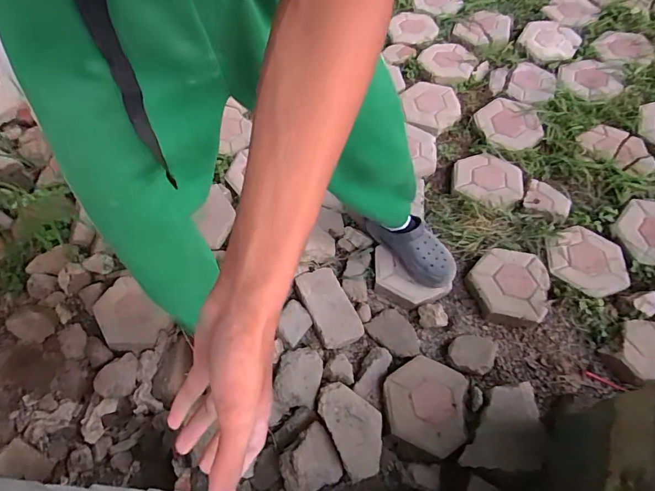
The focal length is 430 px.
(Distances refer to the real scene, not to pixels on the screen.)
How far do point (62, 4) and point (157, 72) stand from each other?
0.099 meters

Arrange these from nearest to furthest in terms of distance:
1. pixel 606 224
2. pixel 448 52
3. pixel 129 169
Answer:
pixel 129 169 → pixel 606 224 → pixel 448 52

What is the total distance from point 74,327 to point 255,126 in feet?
3.513

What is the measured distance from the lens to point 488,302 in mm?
1097

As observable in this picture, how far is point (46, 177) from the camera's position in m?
1.367

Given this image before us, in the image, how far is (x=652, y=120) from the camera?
4.743 ft

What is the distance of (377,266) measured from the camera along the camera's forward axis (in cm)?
117.4

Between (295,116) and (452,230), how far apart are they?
40.84 inches

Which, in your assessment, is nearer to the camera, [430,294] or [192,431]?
[192,431]

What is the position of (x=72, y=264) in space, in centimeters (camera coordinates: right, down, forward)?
(-71.9, 5.4, 116.6)

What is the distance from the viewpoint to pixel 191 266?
24.66 inches

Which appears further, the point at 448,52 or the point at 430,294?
the point at 448,52

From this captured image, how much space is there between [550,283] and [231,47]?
1.020 m

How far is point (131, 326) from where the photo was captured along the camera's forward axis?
1.078 metres

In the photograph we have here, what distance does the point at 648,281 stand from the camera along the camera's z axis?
1174 millimetres

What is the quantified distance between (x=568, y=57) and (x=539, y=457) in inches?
51.95

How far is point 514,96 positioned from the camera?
1476 millimetres

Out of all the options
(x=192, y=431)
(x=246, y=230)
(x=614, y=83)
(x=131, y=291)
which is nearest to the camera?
(x=246, y=230)

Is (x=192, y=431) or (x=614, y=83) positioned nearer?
(x=192, y=431)

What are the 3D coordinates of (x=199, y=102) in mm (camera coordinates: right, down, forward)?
(-149, -165, 490)

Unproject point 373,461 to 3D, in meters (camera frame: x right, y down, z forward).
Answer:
(0.094, 0.447, 0.906)

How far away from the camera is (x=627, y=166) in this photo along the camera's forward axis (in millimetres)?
1316

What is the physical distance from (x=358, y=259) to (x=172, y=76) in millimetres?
826
